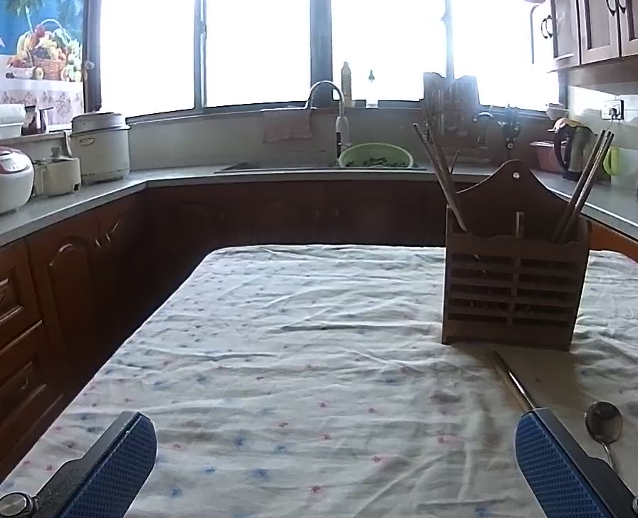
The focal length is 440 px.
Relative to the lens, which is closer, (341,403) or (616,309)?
(341,403)

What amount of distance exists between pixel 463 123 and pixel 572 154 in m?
0.511

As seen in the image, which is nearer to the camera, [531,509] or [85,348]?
[531,509]

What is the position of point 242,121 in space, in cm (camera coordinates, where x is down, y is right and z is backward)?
(-68.7, -38.1, -209.5)

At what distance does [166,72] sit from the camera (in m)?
2.218

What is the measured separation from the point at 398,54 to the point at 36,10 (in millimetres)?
1891

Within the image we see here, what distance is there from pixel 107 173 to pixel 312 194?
34.86 inches

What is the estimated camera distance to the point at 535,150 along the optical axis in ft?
6.037

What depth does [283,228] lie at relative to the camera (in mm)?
1634

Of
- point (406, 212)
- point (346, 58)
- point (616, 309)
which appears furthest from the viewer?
point (346, 58)

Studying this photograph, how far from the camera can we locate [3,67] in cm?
146.1

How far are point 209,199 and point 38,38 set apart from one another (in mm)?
1340

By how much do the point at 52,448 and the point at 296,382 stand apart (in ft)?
0.710

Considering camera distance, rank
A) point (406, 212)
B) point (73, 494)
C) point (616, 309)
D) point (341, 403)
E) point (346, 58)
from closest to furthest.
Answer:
point (73, 494), point (341, 403), point (616, 309), point (406, 212), point (346, 58)

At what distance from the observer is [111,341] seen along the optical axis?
137.7 centimetres

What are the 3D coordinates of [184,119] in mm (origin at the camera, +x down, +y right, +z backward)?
(-733, -698, -2140)

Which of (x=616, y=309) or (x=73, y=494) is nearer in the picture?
(x=73, y=494)

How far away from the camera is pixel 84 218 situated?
48.44 inches

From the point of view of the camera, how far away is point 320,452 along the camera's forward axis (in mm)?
284

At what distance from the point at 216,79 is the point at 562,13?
5.788 feet

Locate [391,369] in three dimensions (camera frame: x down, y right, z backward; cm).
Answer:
(10.0, 6.6, -38.5)

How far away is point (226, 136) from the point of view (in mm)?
2123

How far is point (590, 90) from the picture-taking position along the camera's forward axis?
1.763m
